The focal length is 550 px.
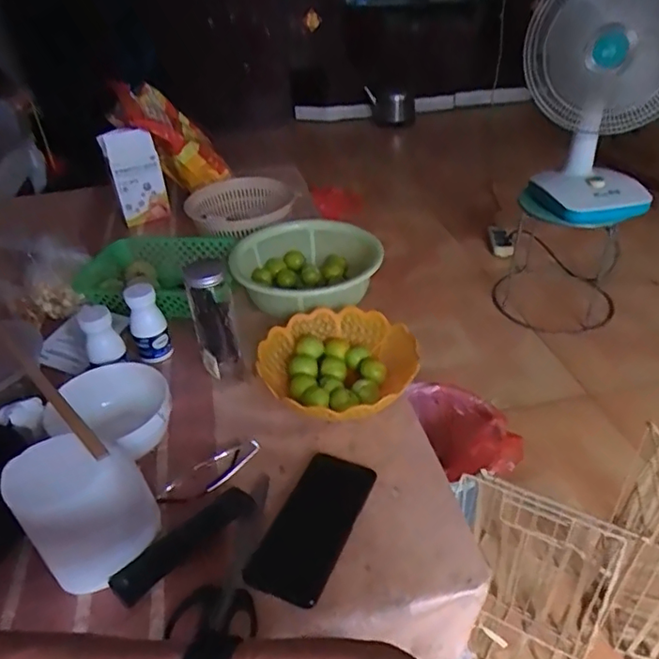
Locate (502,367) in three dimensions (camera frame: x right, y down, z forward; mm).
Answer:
(443, 97, 1415)

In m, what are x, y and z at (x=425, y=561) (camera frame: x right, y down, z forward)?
(0.094, 0.227, 0.540)

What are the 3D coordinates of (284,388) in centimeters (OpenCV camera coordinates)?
(-5.5, 7.3, 68.6)

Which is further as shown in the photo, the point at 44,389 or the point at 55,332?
the point at 55,332

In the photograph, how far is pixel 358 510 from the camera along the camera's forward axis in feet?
1.871

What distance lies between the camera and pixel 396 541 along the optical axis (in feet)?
1.808

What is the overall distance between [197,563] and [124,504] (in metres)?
0.093

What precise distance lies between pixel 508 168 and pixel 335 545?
197.5 cm

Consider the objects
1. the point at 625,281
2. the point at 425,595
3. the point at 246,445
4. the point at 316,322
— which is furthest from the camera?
the point at 625,281

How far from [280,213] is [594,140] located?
0.834 meters

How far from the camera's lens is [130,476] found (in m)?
0.485

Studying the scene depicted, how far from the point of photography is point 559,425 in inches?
46.38

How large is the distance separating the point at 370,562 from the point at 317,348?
0.980ft

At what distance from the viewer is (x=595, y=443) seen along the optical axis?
113.0 centimetres

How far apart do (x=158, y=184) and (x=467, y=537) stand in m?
0.903

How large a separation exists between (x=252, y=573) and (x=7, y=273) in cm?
84.6

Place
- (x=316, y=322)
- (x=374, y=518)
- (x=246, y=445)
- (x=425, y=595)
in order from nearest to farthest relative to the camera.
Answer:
(x=425, y=595) → (x=374, y=518) → (x=246, y=445) → (x=316, y=322)

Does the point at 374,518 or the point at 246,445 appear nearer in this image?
the point at 374,518

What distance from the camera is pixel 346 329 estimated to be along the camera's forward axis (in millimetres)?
770

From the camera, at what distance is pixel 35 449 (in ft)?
1.630

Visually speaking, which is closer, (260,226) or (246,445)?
(246,445)

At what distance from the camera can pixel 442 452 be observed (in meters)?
1.009

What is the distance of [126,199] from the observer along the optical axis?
1166 millimetres
